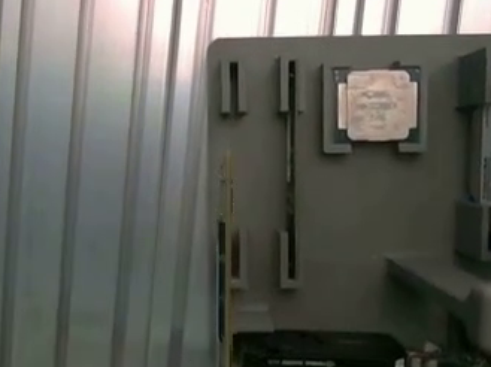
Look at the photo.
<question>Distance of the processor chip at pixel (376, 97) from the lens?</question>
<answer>Roughly 36.5 cm.</answer>
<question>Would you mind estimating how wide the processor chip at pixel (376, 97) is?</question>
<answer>Roughly 4.8 cm.</answer>
